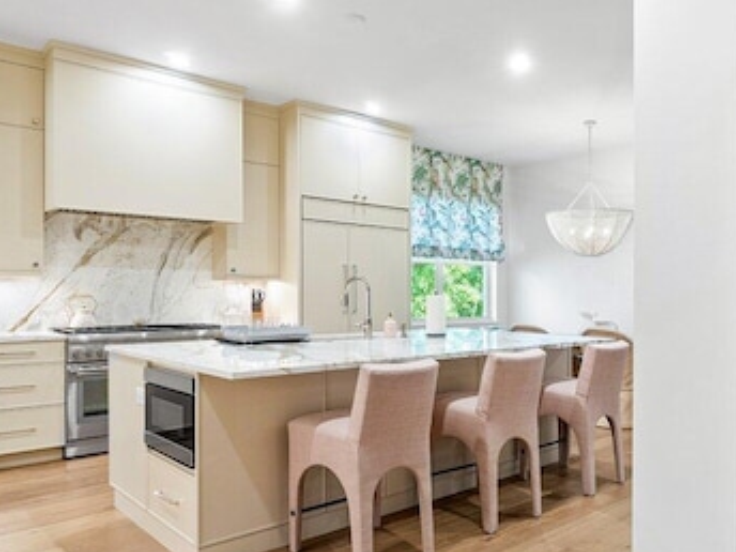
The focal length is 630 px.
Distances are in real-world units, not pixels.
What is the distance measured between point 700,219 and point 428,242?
5.29 meters

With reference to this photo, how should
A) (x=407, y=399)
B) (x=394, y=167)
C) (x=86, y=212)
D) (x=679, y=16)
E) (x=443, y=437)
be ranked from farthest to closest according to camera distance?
1. (x=394, y=167)
2. (x=86, y=212)
3. (x=443, y=437)
4. (x=407, y=399)
5. (x=679, y=16)

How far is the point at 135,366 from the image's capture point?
329 cm

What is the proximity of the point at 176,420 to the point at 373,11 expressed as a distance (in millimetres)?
2553

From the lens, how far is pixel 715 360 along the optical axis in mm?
1881

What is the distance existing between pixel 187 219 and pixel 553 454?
3247mm

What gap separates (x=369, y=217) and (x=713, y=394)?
14.3 feet

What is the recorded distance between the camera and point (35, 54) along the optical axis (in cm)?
485

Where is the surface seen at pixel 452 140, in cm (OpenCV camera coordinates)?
(95, -146, 681)

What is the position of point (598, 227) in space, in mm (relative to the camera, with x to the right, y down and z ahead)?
(1822, -383, 4762)

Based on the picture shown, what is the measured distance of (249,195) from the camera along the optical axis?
5669 mm

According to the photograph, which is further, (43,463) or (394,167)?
(394,167)

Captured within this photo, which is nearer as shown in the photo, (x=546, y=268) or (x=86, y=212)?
(x=86, y=212)

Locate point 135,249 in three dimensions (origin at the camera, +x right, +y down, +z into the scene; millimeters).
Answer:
(-1744, -197, 5408)

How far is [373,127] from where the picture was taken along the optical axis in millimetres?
6088

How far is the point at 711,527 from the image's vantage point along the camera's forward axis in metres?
1.86

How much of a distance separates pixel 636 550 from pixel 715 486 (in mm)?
422

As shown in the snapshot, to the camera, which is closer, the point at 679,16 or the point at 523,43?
the point at 679,16

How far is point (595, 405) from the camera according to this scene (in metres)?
3.32

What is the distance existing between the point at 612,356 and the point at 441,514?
1258 millimetres

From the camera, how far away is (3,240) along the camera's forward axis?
4.72m

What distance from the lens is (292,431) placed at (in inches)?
108

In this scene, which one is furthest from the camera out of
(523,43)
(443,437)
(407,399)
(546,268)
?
(546,268)
